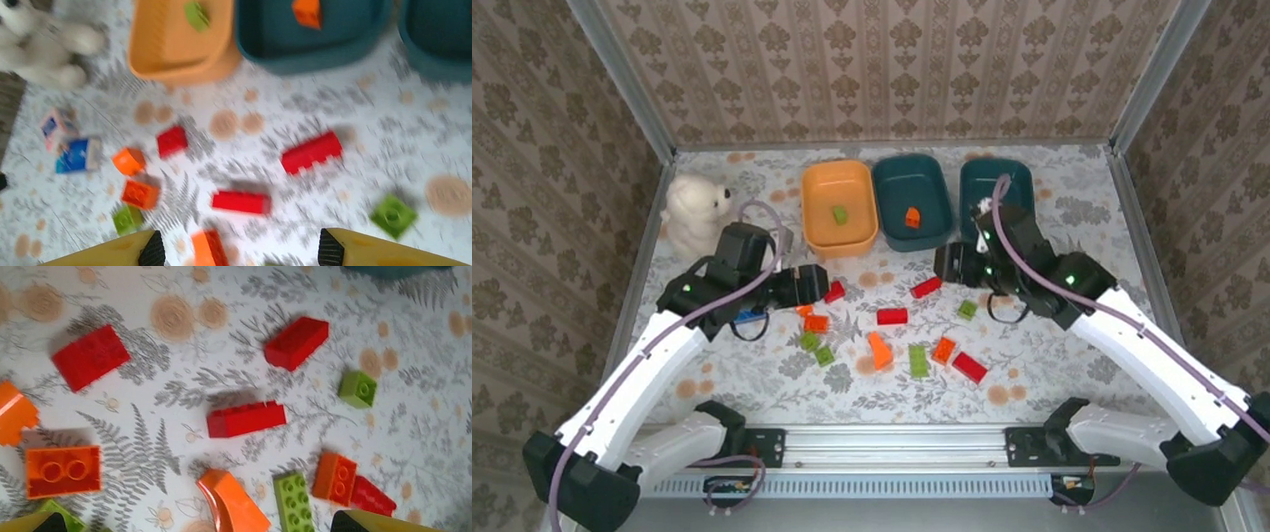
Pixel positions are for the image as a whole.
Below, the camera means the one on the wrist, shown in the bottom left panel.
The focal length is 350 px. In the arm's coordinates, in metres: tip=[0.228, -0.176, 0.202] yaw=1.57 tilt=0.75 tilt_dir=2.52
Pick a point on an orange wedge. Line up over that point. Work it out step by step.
Orange wedge: pixel (234, 511)
Where the gripper would land: (80, 480)
Gap right in the image ≈ 0.119 m
Gap up in the image ≈ -0.030 m
Image right, in the arm's axes = (cos(yaw), sin(yaw)) = (cos(1.57), sin(1.57)) = (0.001, 1.000)
Image up, in the arm's axes = (-sin(yaw), cos(yaw)) = (-1.000, 0.001)
Move = gap right · image right + gap up · image up = 0.119 · (0.001, 1.000) + (-0.030) · (-1.000, 0.001) = (0.030, 0.119) m
Target = tip + move = (0.228, -0.176) + (0.030, 0.119) = (0.258, -0.057) m
Distance to move = √(0.030² + 0.119²) = 0.123 m
Lined up to begin with (within 0.02 m)? 0.123 ≥ 0.02, so no
